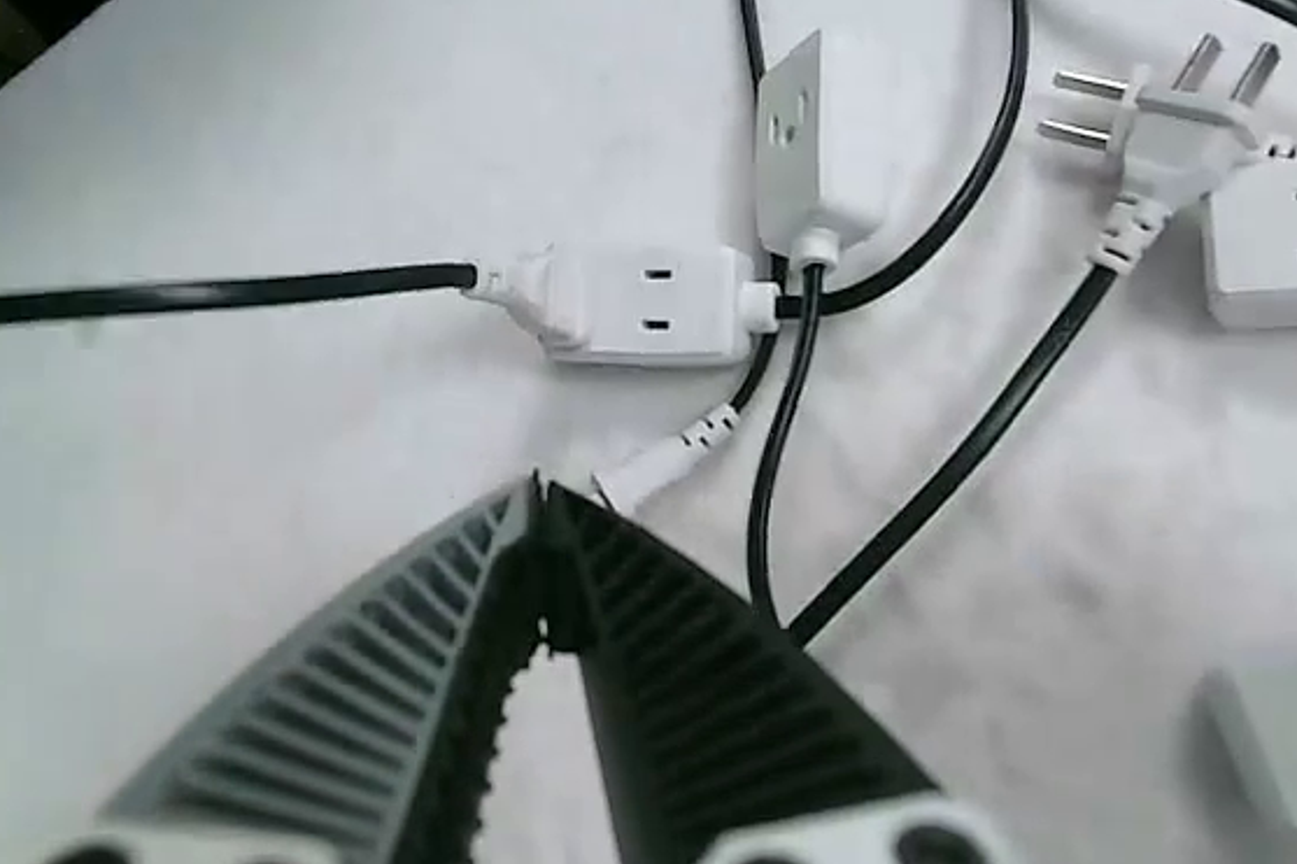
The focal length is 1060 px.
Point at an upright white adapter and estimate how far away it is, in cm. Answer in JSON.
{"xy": [802, 145], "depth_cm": 22.5}
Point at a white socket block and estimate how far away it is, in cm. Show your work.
Pixel: (1284, 231)
Opposite edges: (1273, 157), (1273, 327)
Size in the image = 327 - 157 = 170 px
True size ≈ 3.2 cm
Depth = focal length × true size / size in the image = 1060 × 3.2 / 170 = 20.0 cm
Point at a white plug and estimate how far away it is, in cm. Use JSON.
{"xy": [1167, 129], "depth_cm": 19.8}
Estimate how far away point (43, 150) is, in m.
0.321
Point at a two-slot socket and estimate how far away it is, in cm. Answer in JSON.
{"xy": [639, 301], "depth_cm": 22.6}
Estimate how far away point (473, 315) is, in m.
0.260
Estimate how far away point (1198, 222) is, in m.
0.211
